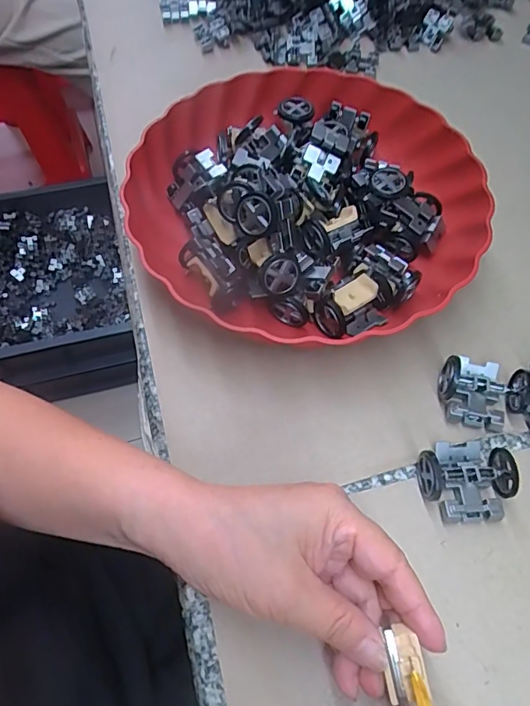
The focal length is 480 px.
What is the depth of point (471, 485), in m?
0.269
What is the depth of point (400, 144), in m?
0.323
